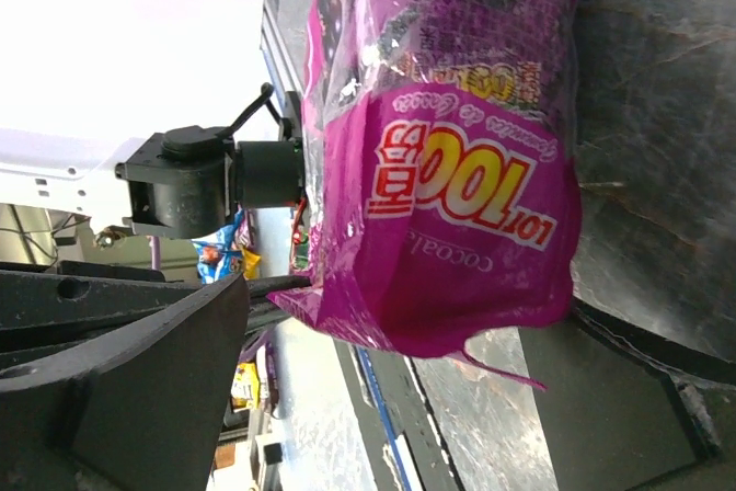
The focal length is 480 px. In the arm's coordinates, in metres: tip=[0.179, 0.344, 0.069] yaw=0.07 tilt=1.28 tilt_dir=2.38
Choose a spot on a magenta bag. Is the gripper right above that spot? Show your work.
Magenta bag: pixel (443, 190)
Spot straight below the gripper: (536, 268)
Offset right in the image ≈ 0.048 m, ignoring height (the point only appears left of the landing spot because of the viewpoint)
Offset up in the image ≈ 0.030 m
Image right, in the arm's axes = (cos(yaw), sin(yaw)) = (cos(0.07), sin(0.07)) = (0.998, 0.070)
Image up, in the arm's axes = (-sin(yaw), cos(yaw)) = (-0.070, 0.998)
Move = offset right × image right + offset up × image up = 0.048 × (0.998, 0.070) + 0.030 × (-0.070, 0.998) = (0.046, 0.033) m
Target = tip + move = (0.179, 0.344) + (0.046, 0.033) = (0.225, 0.377) m
Distance to move = √(0.046² + 0.033²) = 0.057 m
Lined up (within 0.02 m)? 0.057 ≥ 0.02, so no
